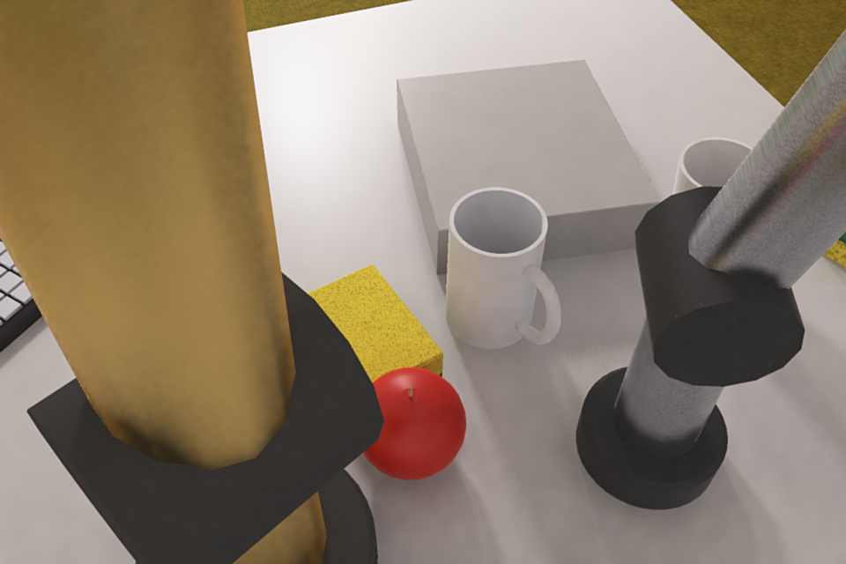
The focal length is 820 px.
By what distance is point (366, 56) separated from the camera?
88.2 centimetres

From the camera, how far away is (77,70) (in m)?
0.18

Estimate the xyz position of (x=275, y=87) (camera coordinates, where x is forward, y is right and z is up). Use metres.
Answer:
(0.845, -0.153, 0.201)

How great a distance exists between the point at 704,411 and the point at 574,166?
0.27 m

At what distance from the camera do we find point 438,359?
1.932 ft

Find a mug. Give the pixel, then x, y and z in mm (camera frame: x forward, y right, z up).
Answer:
(498,281), at (569, 53, 0)

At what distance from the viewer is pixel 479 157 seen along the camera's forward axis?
69.4 centimetres

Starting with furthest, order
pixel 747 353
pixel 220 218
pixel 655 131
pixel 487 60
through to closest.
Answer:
pixel 487 60, pixel 655 131, pixel 747 353, pixel 220 218

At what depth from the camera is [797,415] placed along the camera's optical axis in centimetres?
59.3

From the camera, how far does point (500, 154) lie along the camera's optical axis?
696 mm

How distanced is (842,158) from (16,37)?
30.9 cm

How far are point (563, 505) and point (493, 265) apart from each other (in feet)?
0.55

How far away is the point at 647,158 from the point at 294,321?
51.3cm

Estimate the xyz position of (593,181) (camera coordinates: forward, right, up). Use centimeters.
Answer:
(67.6, 14.1, 8.3)

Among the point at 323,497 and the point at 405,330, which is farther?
the point at 405,330

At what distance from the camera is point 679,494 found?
52.6 centimetres

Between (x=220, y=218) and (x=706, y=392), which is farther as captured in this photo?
(x=706, y=392)

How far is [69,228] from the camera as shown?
21.5cm
